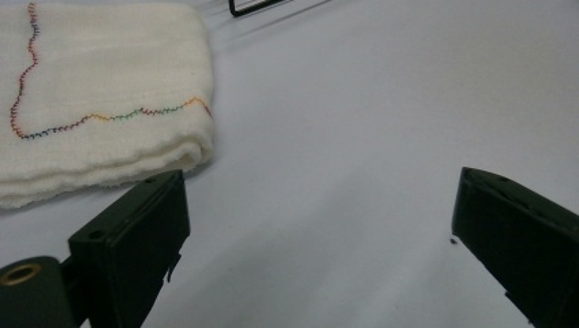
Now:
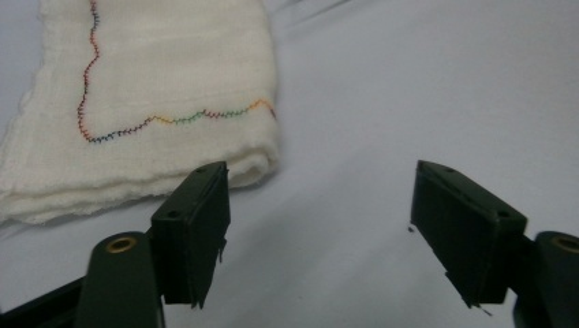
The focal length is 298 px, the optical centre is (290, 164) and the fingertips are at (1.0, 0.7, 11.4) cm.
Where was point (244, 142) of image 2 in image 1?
[177, 132]
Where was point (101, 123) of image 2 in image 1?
[36, 121]
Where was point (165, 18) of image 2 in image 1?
[107, 30]
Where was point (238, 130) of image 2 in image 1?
[172, 123]
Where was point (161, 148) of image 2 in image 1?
[97, 141]
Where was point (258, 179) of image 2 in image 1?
[193, 167]
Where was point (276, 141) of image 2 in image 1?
[209, 132]
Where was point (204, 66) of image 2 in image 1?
[143, 71]
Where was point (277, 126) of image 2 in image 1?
[211, 120]
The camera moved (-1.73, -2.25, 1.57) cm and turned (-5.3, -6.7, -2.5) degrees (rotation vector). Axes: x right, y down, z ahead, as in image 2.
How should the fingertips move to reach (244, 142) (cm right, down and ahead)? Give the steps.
Match in image 1: (177, 132)
Lens distortion: small
Without the rotation = (177, 132) rotated by (5.3, 6.7, 2.5) degrees = (216, 101)
Disparity in y = 101 - 142 = -41 px
Pixels from centre = 101 - 164 = -63 px
Depth = (focal length · move down - pixels from centre · move ahead) / disparity = (298 · (-2.25) - (-63) · 1.57) / (-41) = (-670.5 - (-98.91)) / (-41) = -571.59 / (-41) = 13.9 cm
Right of the camera = (x - centre x) · depth / focal length = (244 - 290) · 13.9 / 298 = -2.1 cm
Down from the camera = (y - centre y) · depth / focal length = (142 - 164) · 13.9 / 298 = -1.0 cm
Offset = (right, down, depth) - fingertips = (-2.1, -1.0, 13.9) - (1.0, 0.7, 11.4) = (-3.1, -1.7, 2.5) cm
Between the fingers? no
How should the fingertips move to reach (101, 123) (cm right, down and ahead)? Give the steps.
Match in image 1: (36, 121)
Lens distortion: small
Without the rotation = (36, 121) rotated by (5.3, 6.7, 2.5) degrees = (90, 88)
Disparity in y = 88 - 123 = -35 px
Pixels from centre = 88 - 164 = -76 px
Depth = (focal length · move down - pixels from centre · move ahead) / disparity = (298 · (-2.25) - (-76) · 1.57) / (-35) = (-670.5 - (-119.32)) / (-35) = -551.18 / (-35) = 15.7 cm
Right of the camera = (x - centre x) · depth / focal length = (101 - 290) · 15.7 / 298 = -10.0 cm
Down from the camera = (y - centre y) · depth / focal length = (123 - 164) · 15.7 / 298 = -2.2 cm
Offset = (right, down, depth) - fingertips = (-10.0, -2.2, 15.7) - (1.0, 0.7, 11.4) = (-11.0, -2.9, 4.3) cm
Between the fingers? no
